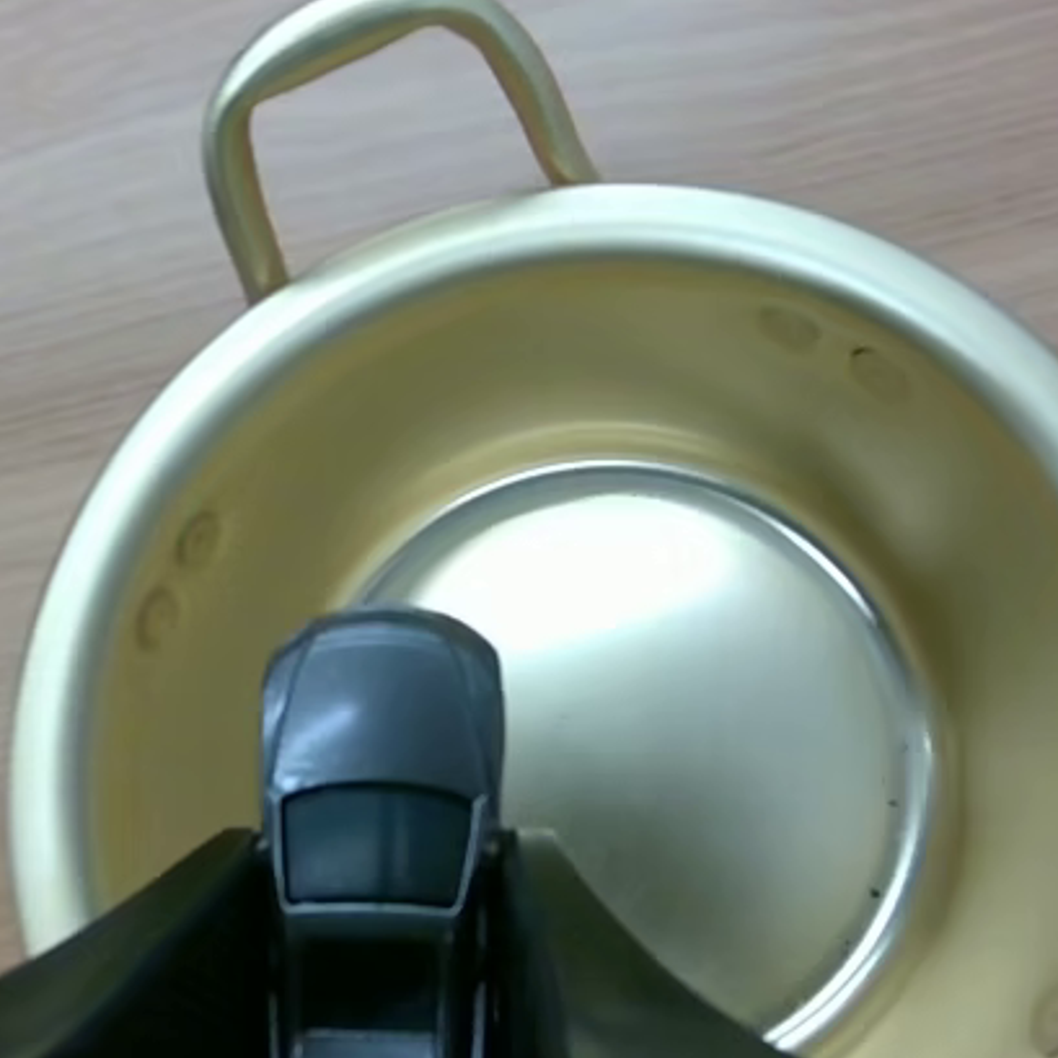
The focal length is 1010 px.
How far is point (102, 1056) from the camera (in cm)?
7.1
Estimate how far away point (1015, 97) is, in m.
0.22
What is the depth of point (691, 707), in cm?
20.0
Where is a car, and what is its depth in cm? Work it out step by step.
Location: (381, 821)
Edge pixels: (275, 904), (485, 904)
Apparent size = 485 - 275 = 210 px
Actual size: about 2.2 cm
Distance from the camera = focal length * actual size / apparent size = 1010 * 2.2 / 210 = 10.6 cm
